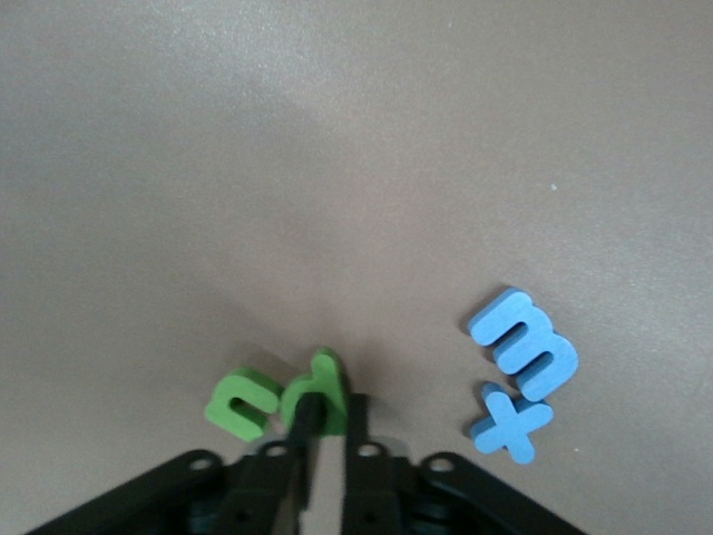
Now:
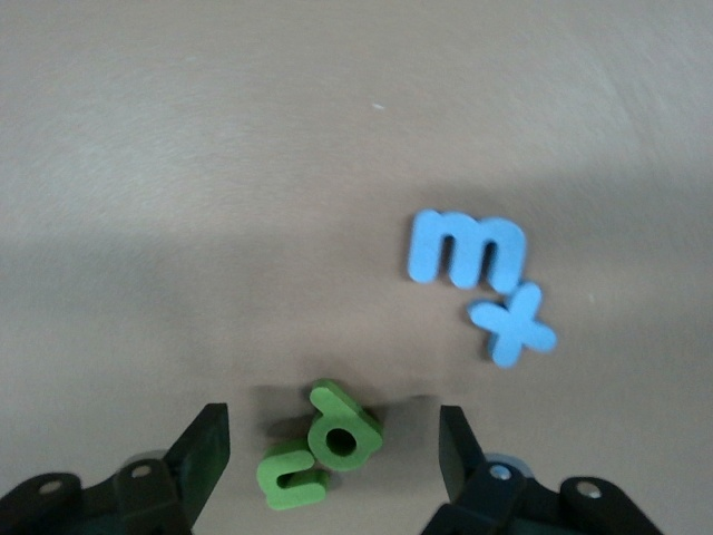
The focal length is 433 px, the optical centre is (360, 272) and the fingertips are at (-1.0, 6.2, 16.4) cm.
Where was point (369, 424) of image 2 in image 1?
[343, 413]
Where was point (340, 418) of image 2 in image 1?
[325, 392]
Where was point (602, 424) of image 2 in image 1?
out of view
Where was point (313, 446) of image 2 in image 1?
[285, 398]
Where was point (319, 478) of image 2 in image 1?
[262, 424]
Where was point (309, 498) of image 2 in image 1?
[241, 432]
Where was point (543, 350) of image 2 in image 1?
[516, 460]
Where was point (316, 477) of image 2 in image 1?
[261, 421]
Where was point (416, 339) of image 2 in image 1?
[428, 376]
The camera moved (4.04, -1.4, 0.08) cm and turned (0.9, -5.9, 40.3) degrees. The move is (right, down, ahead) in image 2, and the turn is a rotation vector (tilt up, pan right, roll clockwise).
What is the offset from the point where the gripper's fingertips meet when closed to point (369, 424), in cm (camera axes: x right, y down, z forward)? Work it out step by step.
In image 1: (343, 413)
Lens distortion: small
Without the rotation = (343, 413) rotated by (-0.9, 5.9, -40.3) degrees = (483, 384)
Shift in x = 483 - 369 = 114 px
Pixels from centre = 483 - 360 = 123 px
Depth = (focal length · move right - pixels from centre · move ahead) / shift = (433 · 4.04 - 123 · 0.08) / 114 = (1749.32 - 9.84) / 114 = 1739.48 / 114 = 15.3 cm
Right of the camera = (x - centre x) · depth / focal length = (369 - 360) · 15.3 / 433 = 0.3 cm
Down from the camera = (y - centre y) · depth / focal length = (424 - 272) · 15.3 / 433 = 5.4 cm
Offset = (right, down, depth) - fingertips = (0.3, 5.4, 15.3) - (-1.0, 6.2, 16.4) = (1.3, -0.8, -1.1) cm
Between the fingers? yes
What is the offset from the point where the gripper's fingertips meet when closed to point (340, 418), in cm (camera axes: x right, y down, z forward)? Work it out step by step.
In image 1: (325, 392)
Lens distortion: small
Without the rotation = (325, 392) rotated by (-0.9, 5.9, -40.3) degrees = (455, 379)
Shift in x = 455 - 340 = 115 px
Pixels from centre = 455 - 360 = 95 px
Depth = (focal length · move right - pixels from centre · move ahead) / shift = (433 · 4.04 - 95 · 0.08) / 115 = (1749.32 - 7.6) / 115 = 1741.72 / 115 = 15.1 cm
Right of the camera = (x - centre x) · depth / focal length = (340 - 360) · 15.1 / 433 = -0.7 cm
Down from the camera = (y - centre y) · depth / focal length = (418 - 272) · 15.1 / 433 = 5.1 cm
Offset = (right, down, depth) - fingertips = (-0.7, 5.1, 15.1) - (-1.0, 6.2, 16.4) = (0.3, -1.1, -1.3) cm
Between the fingers? maybe
